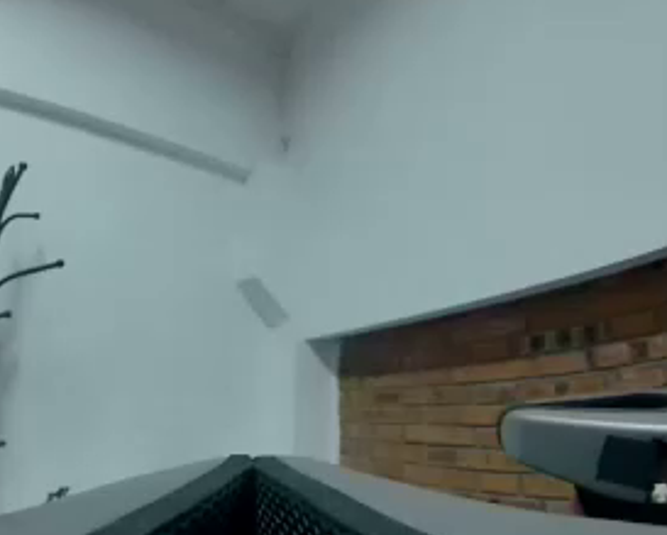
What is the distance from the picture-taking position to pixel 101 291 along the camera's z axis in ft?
3.373

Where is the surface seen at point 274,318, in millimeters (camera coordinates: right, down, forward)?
(-219, 197, 1389)

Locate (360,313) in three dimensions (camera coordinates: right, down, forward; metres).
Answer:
(0.088, 0.148, 1.196)

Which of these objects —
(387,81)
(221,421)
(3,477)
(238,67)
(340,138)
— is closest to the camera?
(3,477)

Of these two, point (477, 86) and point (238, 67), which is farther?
point (238, 67)

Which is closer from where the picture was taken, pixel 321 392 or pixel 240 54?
pixel 321 392

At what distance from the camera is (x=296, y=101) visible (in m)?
1.740

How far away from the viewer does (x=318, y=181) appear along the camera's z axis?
1490 millimetres

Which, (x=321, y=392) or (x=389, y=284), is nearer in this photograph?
(x=389, y=284)

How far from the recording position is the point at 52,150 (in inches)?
40.04

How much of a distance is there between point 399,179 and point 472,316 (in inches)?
18.70

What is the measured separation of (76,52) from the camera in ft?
3.617

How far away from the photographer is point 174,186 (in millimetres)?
1328

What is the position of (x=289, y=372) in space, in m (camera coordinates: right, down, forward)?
(-0.150, 0.380, 1.298)

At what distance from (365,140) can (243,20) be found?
1.143m

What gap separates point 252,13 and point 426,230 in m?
1.603

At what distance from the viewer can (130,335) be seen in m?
1.058

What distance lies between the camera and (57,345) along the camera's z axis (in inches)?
34.95

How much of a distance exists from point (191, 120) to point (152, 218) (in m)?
0.470

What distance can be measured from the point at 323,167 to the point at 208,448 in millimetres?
1149

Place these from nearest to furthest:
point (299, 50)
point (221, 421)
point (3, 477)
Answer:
point (3, 477), point (221, 421), point (299, 50)

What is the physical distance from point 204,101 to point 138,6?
611mm

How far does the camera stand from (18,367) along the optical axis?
0.790 m
